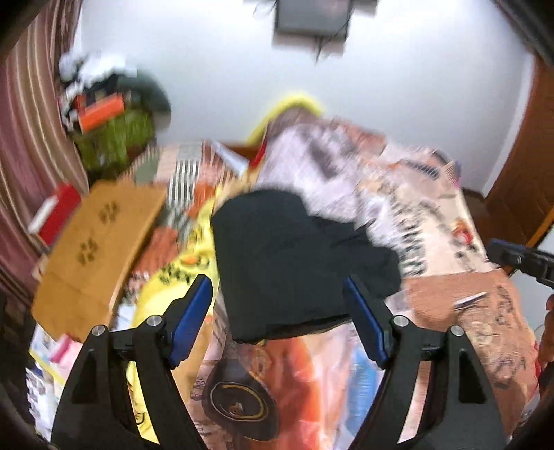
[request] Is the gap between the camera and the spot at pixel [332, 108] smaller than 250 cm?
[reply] yep
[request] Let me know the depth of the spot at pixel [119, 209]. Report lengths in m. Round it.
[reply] roughly 0.47 m
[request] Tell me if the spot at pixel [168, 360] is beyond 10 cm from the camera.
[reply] nope
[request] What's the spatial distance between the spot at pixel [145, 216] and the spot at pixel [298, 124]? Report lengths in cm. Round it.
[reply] roughly 48 cm
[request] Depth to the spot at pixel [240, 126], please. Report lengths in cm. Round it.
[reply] roughly 129 cm
